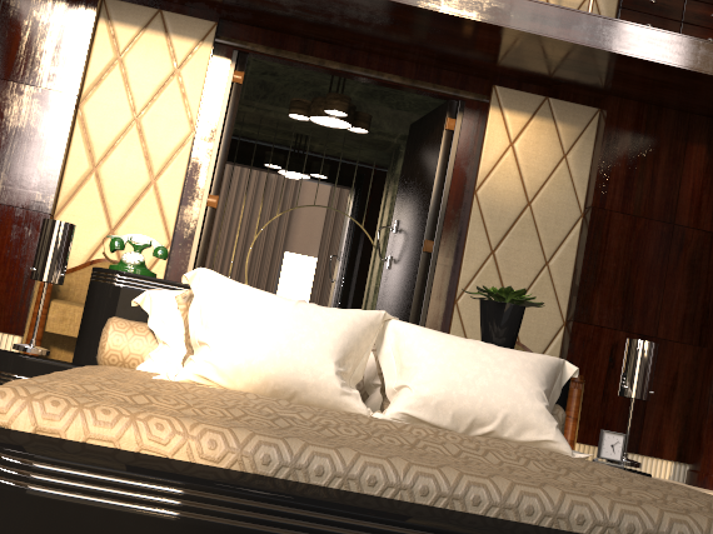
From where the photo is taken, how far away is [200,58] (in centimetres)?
566

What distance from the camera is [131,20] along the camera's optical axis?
5613 mm

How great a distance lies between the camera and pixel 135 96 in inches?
220

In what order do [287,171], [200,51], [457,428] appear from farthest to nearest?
[287,171]
[200,51]
[457,428]

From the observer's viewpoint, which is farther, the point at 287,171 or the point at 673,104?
the point at 287,171

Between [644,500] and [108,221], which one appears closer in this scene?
[644,500]

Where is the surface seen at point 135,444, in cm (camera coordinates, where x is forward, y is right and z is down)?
(146, -29, 23)

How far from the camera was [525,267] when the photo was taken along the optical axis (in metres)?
5.86

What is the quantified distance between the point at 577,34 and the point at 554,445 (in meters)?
2.97

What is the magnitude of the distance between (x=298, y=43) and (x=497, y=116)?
113 cm

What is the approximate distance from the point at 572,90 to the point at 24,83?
285cm

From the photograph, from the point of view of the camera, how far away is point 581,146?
19.5ft

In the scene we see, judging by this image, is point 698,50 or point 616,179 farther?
point 616,179

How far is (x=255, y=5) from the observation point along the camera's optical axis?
18.0 feet

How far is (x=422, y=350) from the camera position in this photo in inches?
110

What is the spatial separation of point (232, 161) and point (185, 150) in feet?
6.43

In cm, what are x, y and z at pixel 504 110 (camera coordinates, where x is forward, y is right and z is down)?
(590, 79, -83)

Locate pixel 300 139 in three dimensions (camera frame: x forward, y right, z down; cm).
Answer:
(766, -39, -89)

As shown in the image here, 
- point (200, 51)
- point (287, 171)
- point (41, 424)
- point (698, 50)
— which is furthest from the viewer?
point (287, 171)

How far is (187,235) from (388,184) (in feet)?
7.70

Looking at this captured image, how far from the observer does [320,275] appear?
762cm

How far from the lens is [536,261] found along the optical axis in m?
5.87

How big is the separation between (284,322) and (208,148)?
3.22m
